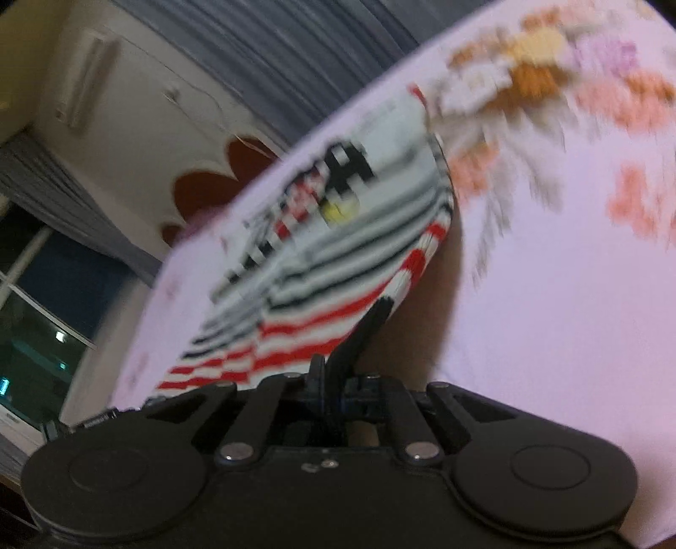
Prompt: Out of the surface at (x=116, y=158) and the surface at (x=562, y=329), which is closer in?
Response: The surface at (x=562, y=329).

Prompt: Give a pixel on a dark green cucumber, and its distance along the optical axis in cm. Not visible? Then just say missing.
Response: missing

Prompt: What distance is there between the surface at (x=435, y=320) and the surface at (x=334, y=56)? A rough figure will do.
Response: Around 164 cm.

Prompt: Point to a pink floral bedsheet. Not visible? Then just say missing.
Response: (x=571, y=254)

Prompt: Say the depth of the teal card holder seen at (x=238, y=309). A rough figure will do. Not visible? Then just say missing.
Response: missing

